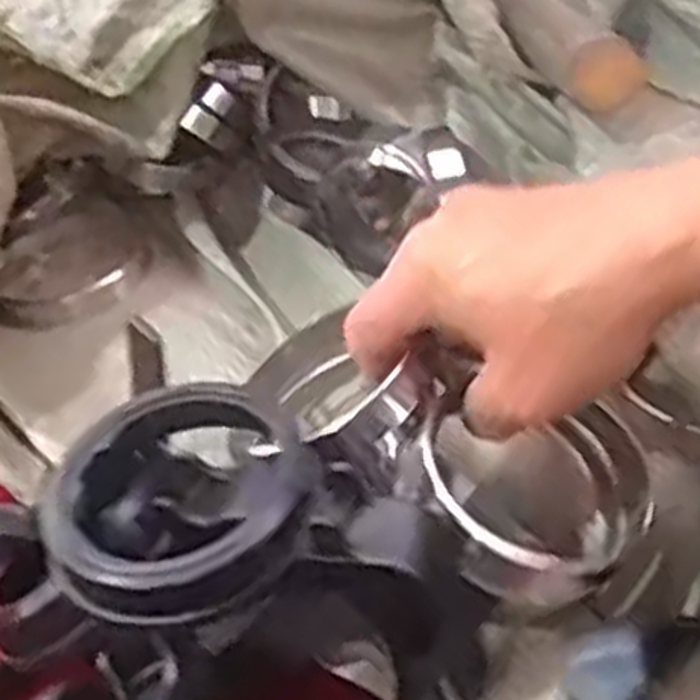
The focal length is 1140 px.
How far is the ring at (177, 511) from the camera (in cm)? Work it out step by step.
Opposite edges: (36, 506), (311, 506)
Real size: about 7.5 cm
Size in the image = 311 - 36 = 275 px
Distance from the camera = focal length * real size / size in the image = 1140 * 7.5 / 275 = 31.1 cm
